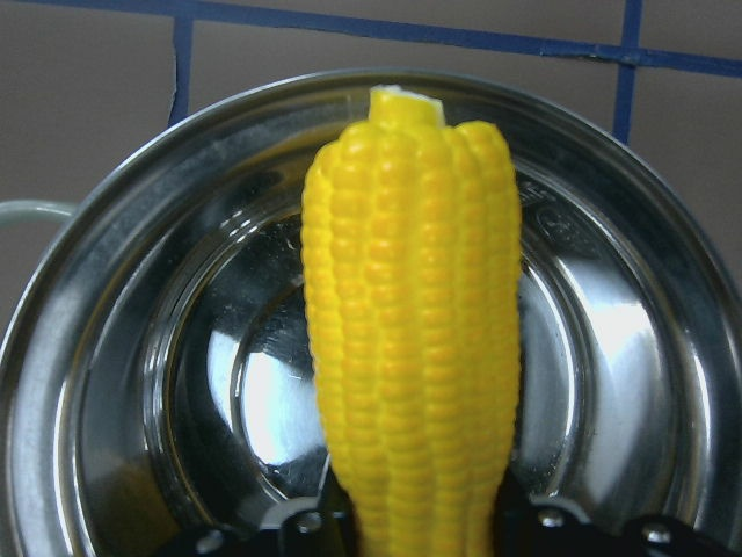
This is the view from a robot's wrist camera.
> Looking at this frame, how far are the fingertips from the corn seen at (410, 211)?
8.8 cm.
